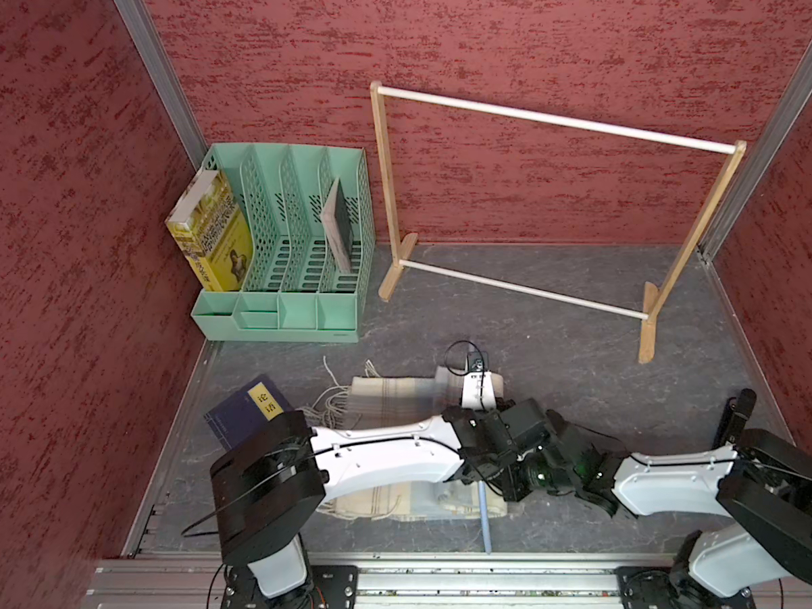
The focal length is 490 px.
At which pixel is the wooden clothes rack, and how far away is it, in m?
(402, 244), 1.225 m
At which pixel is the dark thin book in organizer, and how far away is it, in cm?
(335, 218), 103.1 cm
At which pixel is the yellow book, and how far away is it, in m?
(208, 224), 0.957 m
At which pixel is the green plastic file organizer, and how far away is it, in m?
(287, 296), 1.046 m
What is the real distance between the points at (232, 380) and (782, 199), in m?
1.186
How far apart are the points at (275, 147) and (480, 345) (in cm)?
61.3
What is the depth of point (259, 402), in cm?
94.7
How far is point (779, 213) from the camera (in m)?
1.016
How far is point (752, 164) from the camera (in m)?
1.052
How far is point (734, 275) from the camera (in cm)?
117.4
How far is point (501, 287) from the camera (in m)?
1.135
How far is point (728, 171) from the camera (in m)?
0.756
